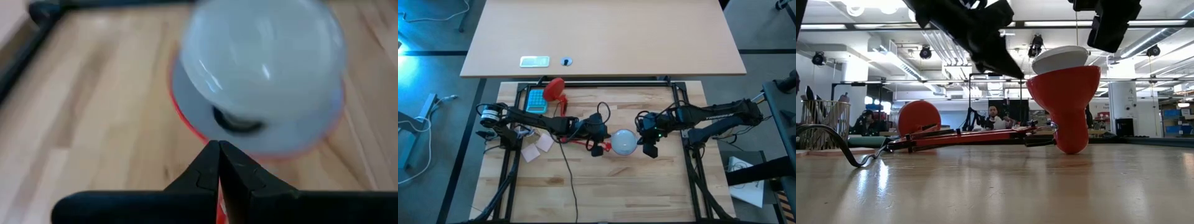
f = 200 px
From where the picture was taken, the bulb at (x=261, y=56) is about 11.6 cm away.
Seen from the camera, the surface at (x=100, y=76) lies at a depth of 34.5 cm.
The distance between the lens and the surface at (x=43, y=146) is 28.3 cm.
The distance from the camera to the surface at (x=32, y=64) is 38.0 cm.
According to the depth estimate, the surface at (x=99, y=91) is 32.6 cm from the camera.
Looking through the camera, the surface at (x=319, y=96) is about 11.1 cm away.
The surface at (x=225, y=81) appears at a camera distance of 11.5 cm.
